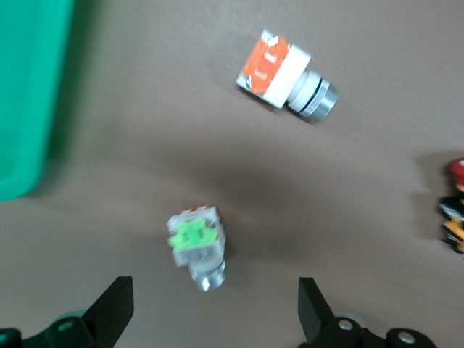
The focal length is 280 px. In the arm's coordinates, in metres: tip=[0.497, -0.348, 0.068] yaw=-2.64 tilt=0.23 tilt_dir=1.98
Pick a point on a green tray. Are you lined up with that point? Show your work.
Green tray: at (26, 39)
Spot straight below the gripper: (222, 235)
Error right in the image ~ -0.130 m
Error up in the image ~ 0.143 m
Image right, in the arm's axes = (cos(yaw), sin(yaw)) = (cos(-2.64), sin(-2.64)) = (-0.877, -0.481)
Image up, in the arm's axes = (-sin(yaw), cos(yaw)) = (0.481, -0.877)
Move = error right * image right + error up * image up = -0.130 * (-0.877, -0.481) + 0.143 * (0.481, -0.877) = (0.183, -0.063) m
Goal = tip + move = (0.497, -0.348) + (0.183, -0.063) = (0.680, -0.411) m
Length of the move = sqrt(0.183**2 + (-0.063)**2) = 0.194 m
Lined up (within 0.02 m)? 0.194 >= 0.02, so no
